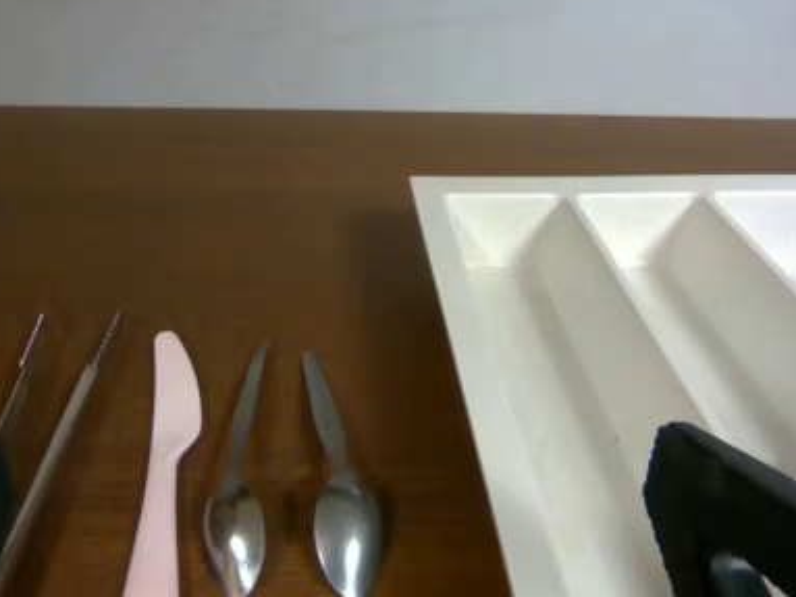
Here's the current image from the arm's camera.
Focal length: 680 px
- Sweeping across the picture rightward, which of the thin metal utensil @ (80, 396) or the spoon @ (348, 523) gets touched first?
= the thin metal utensil
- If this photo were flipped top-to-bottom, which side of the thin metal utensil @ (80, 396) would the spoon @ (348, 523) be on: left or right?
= right
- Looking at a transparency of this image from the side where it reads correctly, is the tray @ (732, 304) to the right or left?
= right
